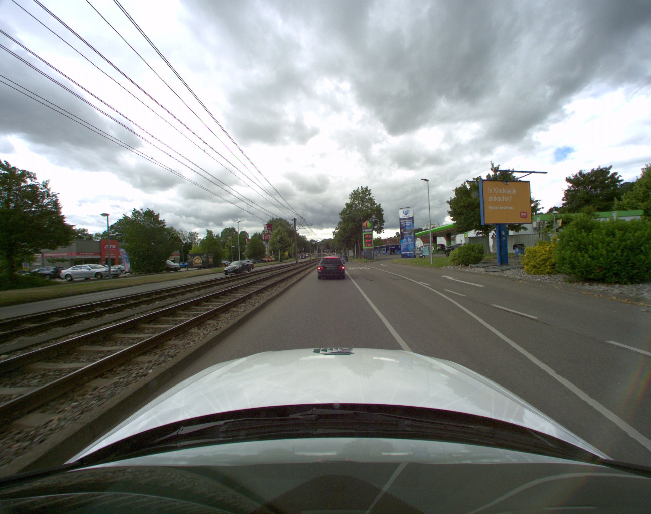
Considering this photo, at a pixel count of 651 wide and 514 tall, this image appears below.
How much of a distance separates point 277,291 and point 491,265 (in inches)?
518

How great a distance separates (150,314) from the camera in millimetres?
6790

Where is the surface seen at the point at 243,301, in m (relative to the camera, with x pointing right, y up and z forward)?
(-2.85, -1.50, 8.05)

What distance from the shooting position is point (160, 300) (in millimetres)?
9299

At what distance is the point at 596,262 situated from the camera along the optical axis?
26.0 ft

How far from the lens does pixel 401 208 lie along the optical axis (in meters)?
35.8

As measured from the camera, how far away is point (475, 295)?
27.8 ft

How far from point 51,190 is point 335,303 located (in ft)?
83.2

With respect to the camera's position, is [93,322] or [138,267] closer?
[93,322]

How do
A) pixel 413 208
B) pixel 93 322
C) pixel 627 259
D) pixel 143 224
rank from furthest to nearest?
pixel 413 208, pixel 143 224, pixel 627 259, pixel 93 322

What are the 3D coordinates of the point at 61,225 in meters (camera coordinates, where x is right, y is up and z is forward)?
(-21.20, 2.32, 19.25)

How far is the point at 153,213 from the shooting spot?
3071 cm

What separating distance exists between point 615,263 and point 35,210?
32628 millimetres

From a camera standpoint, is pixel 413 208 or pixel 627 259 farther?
pixel 413 208

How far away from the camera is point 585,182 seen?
3993cm

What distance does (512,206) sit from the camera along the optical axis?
14.9m

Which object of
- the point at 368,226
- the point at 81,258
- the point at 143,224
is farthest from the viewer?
the point at 81,258

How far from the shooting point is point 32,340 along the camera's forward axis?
15.0ft

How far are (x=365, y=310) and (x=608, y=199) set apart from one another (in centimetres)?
5511

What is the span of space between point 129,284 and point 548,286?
26.2 metres

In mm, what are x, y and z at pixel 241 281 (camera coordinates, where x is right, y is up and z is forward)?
(-5365, -1593, 14843)

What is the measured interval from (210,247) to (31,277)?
28111mm

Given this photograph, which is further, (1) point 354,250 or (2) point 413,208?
(1) point 354,250
